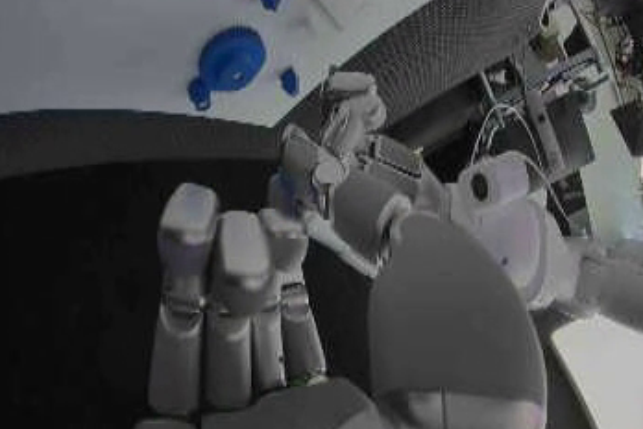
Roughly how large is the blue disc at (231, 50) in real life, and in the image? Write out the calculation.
Physical size: about 4.7 cm
Opposite edges: (231, 28), (231, 91)
Size in pixels = 91 - 28 = 63 px
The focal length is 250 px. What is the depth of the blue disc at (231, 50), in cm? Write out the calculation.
Distance from the camera = focal length * physical size / size in pixels = 250 * 4.7 / 63 = 18.7 cm
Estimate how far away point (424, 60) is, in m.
0.383
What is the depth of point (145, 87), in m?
0.169
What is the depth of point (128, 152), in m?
0.233
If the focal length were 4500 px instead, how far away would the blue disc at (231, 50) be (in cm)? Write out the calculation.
Distance from the camera = focal length * physical size / size in pixels = 4500 * 4.7 / 63 = 335.7 cm
